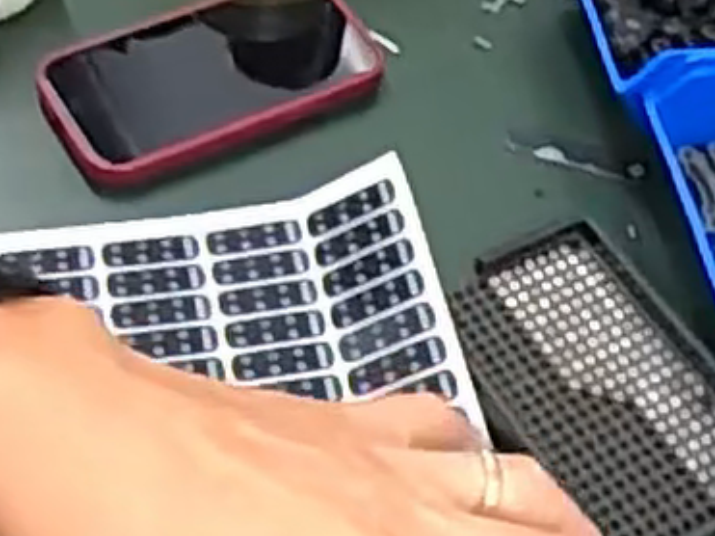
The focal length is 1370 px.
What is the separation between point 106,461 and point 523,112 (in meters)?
0.40

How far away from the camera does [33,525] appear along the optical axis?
0.994 ft

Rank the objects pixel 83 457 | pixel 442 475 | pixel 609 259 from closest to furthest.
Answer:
pixel 83 457, pixel 442 475, pixel 609 259

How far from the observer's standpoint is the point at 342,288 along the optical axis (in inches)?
22.31

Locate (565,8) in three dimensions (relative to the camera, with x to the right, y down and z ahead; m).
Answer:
(0.106, -0.133, 0.708)

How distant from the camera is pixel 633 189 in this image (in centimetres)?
63.3

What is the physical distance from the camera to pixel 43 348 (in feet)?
1.04

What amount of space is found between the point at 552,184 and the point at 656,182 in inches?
1.95

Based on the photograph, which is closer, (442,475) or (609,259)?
(442,475)

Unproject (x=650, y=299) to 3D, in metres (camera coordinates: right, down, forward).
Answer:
(0.119, 0.013, 0.578)

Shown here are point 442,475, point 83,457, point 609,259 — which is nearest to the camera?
point 83,457

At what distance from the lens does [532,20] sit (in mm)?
699

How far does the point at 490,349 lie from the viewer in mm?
551

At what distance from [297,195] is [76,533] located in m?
0.31

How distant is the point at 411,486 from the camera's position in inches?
13.24

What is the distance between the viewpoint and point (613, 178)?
2.087ft

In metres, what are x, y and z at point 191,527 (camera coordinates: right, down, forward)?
(-0.036, 0.057, 0.301)

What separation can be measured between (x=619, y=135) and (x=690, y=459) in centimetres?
17.6

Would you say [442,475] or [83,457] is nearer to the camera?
[83,457]

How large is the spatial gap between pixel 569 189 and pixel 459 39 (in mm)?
107

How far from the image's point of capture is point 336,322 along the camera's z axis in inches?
22.08

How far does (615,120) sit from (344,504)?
14.95 inches

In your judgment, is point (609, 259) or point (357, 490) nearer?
point (357, 490)
